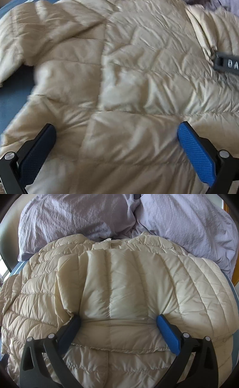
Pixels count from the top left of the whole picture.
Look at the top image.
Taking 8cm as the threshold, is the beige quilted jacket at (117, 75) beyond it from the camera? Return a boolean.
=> True
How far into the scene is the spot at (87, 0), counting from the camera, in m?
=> 0.215m
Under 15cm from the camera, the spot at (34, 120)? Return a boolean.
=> True
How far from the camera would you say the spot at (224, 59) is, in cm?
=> 12.6cm
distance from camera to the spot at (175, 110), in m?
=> 0.113m
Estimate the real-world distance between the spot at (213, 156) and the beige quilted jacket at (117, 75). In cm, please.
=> 9.8cm
